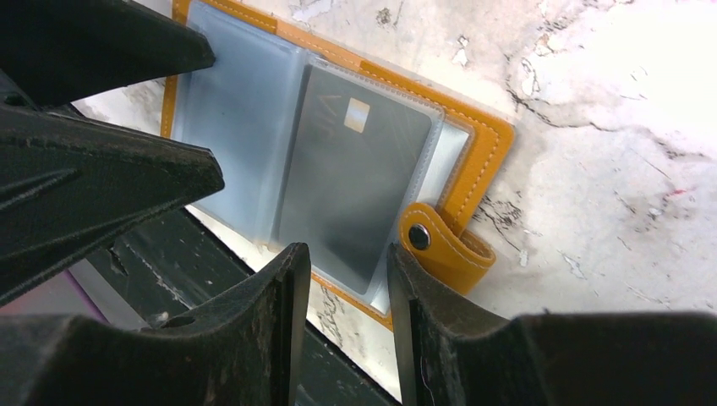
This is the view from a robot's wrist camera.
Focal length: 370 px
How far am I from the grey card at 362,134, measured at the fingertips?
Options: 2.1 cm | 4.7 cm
4.7 cm
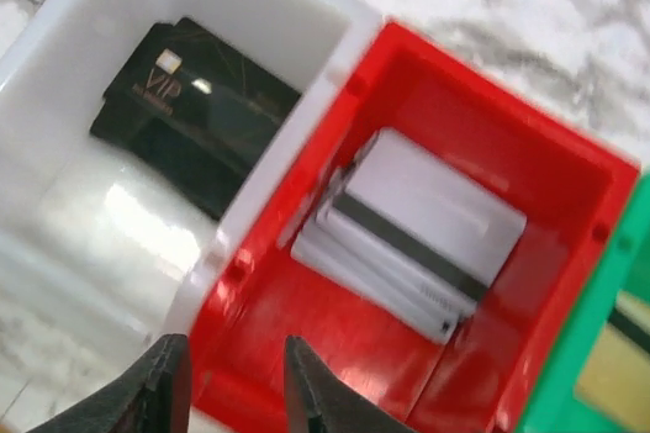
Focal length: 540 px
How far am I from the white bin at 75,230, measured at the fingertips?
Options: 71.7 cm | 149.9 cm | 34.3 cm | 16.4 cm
16.4 cm
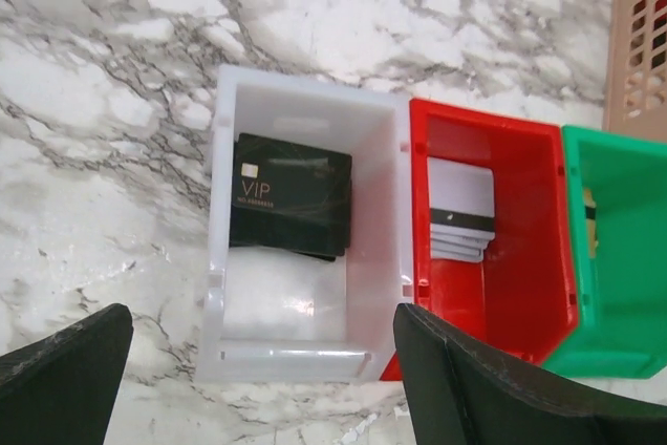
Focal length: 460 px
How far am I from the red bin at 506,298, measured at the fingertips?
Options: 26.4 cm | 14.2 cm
26.4 cm
